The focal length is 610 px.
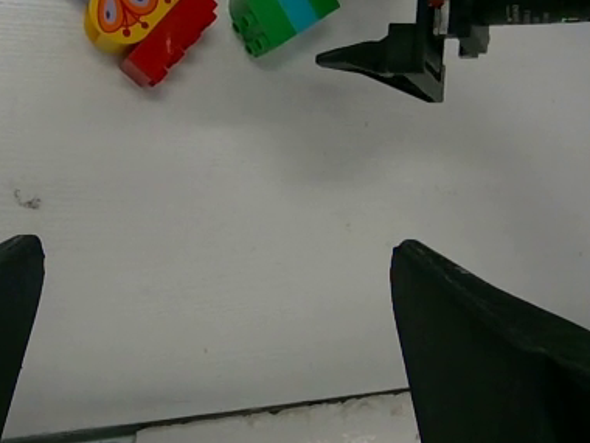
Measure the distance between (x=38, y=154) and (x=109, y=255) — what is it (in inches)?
2.91

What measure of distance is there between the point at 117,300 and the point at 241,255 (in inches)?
3.34

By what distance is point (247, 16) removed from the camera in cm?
36.5

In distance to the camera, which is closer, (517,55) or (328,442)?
(328,442)

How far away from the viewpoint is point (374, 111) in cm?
43.9

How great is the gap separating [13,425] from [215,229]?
0.167 metres

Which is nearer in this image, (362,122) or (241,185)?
(241,185)

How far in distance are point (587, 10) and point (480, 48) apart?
0.054 m

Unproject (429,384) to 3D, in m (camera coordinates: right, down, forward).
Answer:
(0.026, 0.032, 0.125)

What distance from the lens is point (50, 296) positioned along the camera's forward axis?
0.350 meters

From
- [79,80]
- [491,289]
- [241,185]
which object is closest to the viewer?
[491,289]

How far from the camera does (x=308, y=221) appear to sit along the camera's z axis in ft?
1.381

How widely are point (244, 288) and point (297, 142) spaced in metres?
0.104

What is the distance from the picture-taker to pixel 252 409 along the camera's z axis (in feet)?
1.358

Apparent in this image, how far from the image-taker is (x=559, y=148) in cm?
51.6

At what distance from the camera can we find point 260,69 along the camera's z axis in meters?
0.399

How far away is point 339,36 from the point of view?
0.422 m

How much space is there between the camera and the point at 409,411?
46.4 centimetres

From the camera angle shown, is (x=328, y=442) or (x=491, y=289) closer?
(x=491, y=289)

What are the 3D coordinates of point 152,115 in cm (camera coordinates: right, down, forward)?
(-8.9, -6.6, 37.0)

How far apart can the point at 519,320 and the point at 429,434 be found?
0.039 metres

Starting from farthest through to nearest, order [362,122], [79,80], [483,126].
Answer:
[483,126], [362,122], [79,80]

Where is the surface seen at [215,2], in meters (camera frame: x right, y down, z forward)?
(-0.048, -0.131, 0.352)
